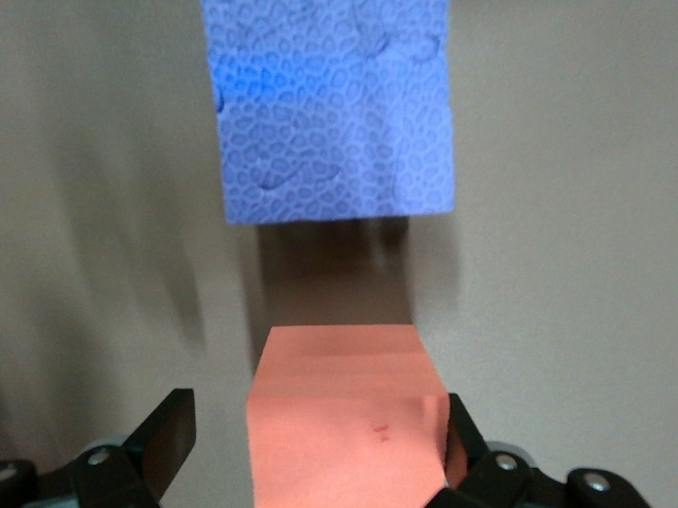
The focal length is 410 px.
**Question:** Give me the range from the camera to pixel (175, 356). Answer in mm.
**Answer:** 182 mm.

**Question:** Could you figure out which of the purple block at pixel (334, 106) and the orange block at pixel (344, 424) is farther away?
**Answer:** The orange block.

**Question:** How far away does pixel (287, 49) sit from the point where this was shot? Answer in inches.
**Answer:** 3.9 in.

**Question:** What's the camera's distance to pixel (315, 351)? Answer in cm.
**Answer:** 15.6 cm.

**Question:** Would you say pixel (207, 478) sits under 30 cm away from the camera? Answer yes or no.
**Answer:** Yes.

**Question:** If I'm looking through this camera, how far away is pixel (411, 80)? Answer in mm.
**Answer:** 101 mm.

